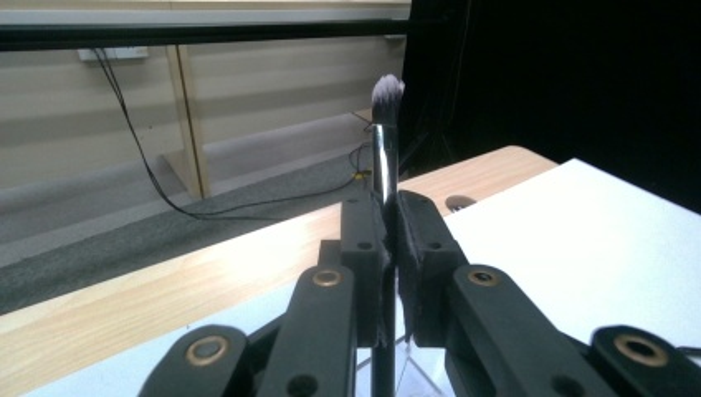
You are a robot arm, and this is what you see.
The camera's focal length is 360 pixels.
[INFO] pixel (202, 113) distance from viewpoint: 1295 mm.
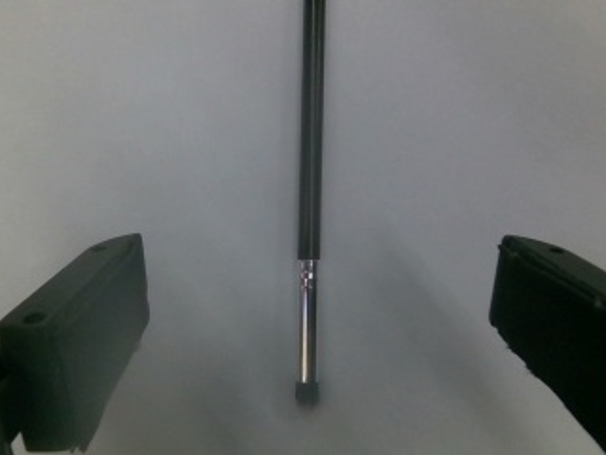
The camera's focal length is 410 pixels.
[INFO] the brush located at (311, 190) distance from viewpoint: 138 mm.
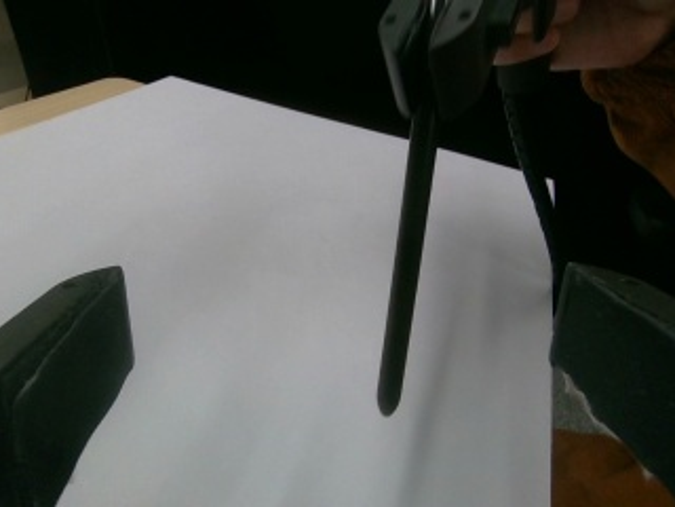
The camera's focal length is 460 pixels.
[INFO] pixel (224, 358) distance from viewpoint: 248 mm.
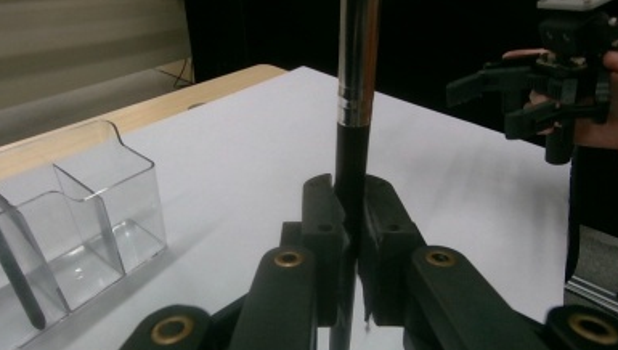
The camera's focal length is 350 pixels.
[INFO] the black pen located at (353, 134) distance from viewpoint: 80 mm.
